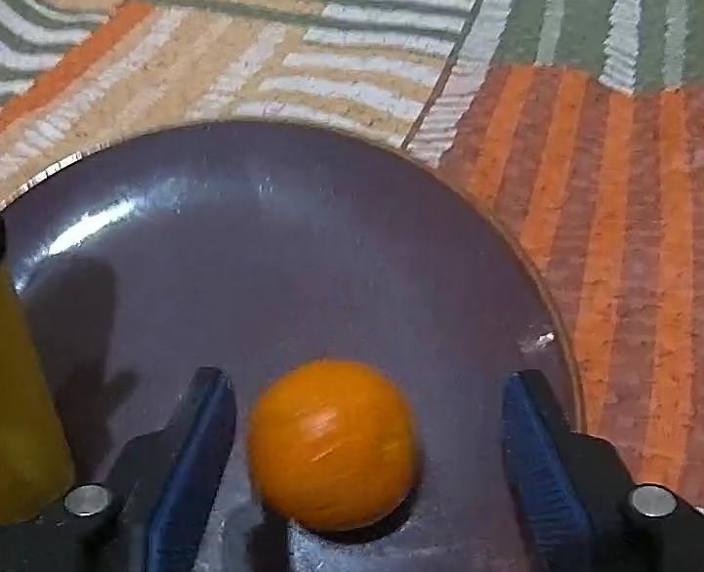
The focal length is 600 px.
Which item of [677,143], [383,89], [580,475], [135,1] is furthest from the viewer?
[135,1]

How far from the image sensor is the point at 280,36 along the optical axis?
28.6 centimetres

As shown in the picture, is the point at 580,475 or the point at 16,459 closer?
the point at 580,475

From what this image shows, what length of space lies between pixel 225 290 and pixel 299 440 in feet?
0.216

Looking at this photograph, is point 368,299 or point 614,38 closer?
point 368,299

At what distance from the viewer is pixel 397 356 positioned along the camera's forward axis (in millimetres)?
156

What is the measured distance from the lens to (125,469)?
0.088 metres

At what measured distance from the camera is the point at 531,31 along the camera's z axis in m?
0.266

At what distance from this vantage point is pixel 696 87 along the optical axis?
0.730 ft

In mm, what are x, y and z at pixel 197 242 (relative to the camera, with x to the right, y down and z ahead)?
(-47, -13, 180)

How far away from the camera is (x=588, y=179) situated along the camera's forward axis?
0.671 ft

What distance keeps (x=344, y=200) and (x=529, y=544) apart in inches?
4.25

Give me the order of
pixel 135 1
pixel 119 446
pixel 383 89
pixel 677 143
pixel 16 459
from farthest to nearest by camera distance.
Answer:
pixel 135 1
pixel 383 89
pixel 677 143
pixel 119 446
pixel 16 459

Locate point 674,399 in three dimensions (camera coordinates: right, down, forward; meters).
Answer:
(0.087, 0.033, 0.146)

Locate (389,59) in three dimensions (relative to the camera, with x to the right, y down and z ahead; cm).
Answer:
(1.7, -10.4, 26.3)

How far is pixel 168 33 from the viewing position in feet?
0.969

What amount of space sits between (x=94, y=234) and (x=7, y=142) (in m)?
0.105

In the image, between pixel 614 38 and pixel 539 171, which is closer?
pixel 539 171

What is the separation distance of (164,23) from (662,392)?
29.8 cm

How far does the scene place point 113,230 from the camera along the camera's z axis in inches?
7.19

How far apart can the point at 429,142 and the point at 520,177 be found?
0.127ft

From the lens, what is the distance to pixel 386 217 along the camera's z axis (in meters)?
0.172

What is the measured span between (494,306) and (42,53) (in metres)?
0.283
